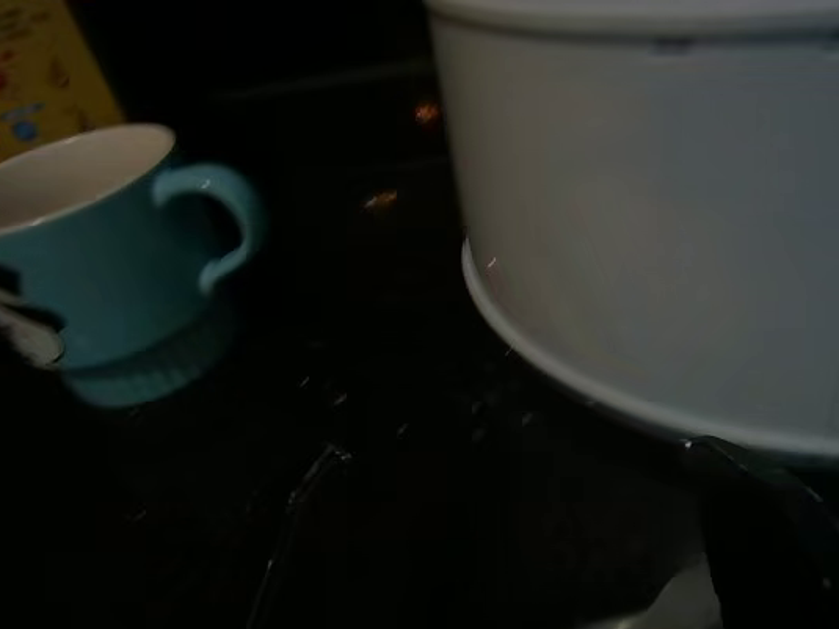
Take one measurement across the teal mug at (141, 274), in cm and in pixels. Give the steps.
Actual span: about 10.0 cm
Endpoints: (34, 151), (217, 360)
Span in the image = sqrt((217 - 34)^2 + (360 - 151)^2) = 278 px
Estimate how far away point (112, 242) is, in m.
0.20
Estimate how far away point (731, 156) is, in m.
0.12
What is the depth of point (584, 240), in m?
0.16
